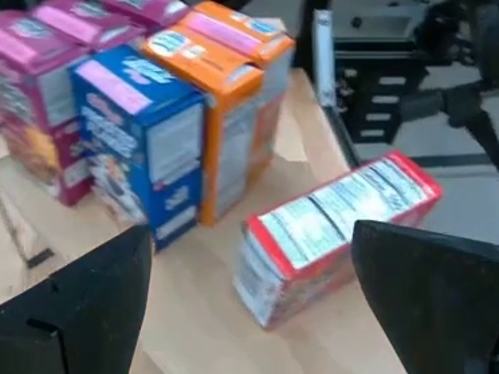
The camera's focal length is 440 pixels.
Projected onto the approach axis, the distance from the fingertips to the blue box near 137,144 comes to 13.4 cm.
The lateral correction needed for the blue box near 137,144 is to the left.
